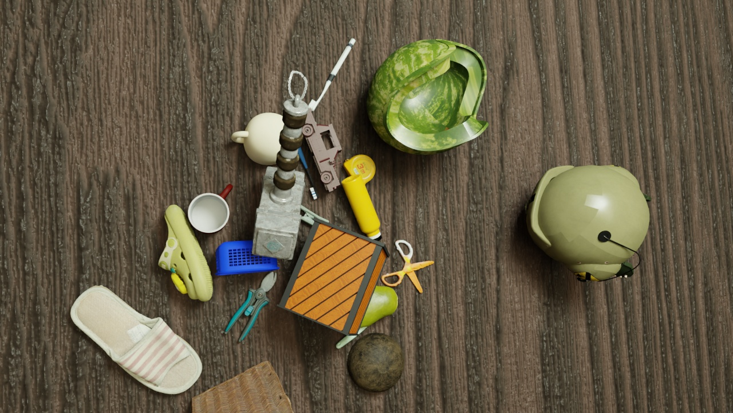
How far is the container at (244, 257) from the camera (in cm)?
100.2
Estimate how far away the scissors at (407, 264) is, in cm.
113.3
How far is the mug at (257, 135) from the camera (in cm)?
102.3
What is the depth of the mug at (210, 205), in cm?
99.7
